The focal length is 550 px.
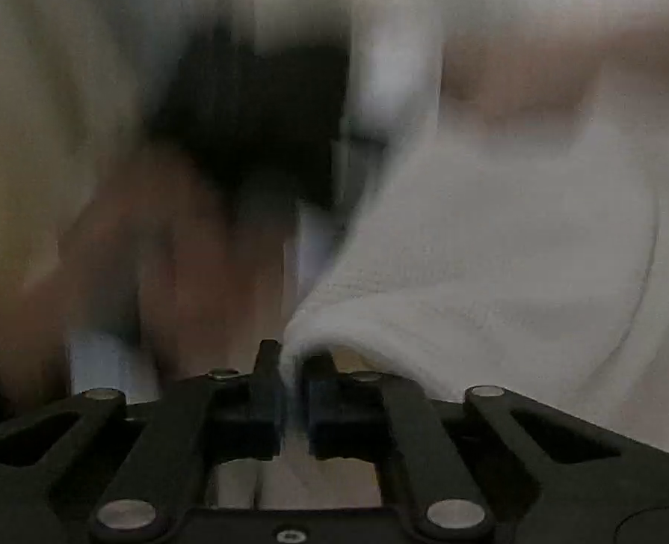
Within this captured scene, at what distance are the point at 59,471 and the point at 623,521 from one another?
71mm

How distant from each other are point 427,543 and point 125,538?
33 mm

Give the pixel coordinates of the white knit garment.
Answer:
(507, 262)

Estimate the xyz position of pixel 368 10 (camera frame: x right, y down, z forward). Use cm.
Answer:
(5.1, -34.4, 68.8)

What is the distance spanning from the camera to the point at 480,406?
0.289 feet

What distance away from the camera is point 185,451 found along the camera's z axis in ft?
0.241

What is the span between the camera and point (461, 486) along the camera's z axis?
66 mm

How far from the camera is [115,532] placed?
5.4cm

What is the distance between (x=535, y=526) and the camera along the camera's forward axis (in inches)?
2.26

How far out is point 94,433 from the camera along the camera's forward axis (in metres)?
0.076

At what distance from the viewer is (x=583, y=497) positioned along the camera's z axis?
0.061 meters

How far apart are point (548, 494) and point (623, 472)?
0.50 inches

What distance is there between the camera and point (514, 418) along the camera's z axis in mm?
87

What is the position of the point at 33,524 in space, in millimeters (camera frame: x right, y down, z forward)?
(-33, 29, 52)
